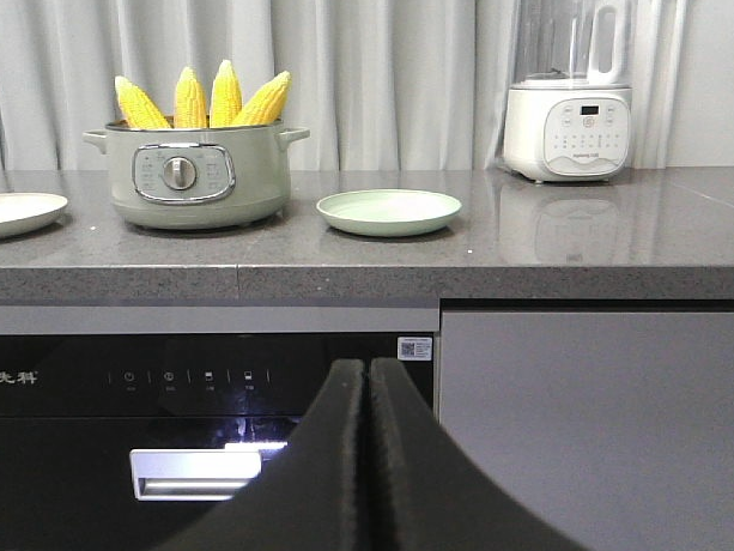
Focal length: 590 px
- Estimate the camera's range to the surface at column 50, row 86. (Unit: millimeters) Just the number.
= 1237
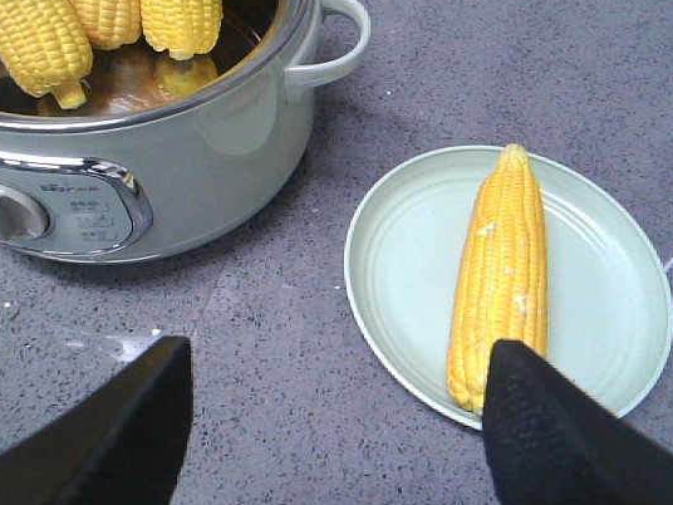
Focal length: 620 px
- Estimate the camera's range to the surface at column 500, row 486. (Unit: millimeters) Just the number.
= 113
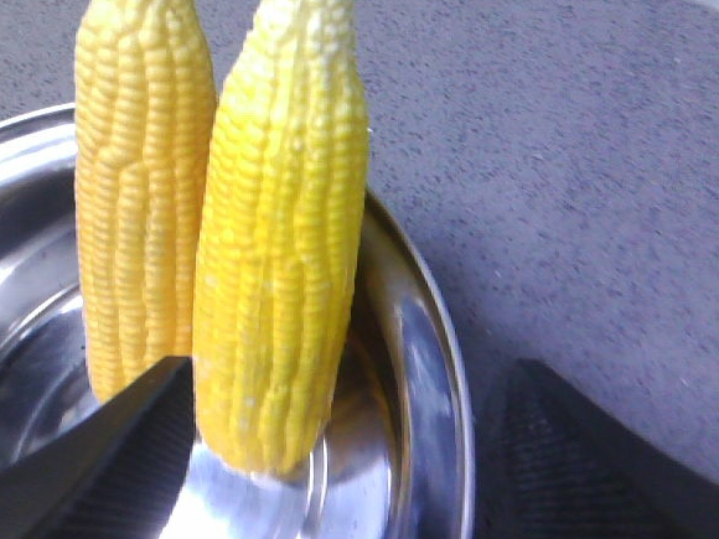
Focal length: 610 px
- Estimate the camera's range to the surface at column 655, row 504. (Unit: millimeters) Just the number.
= 73
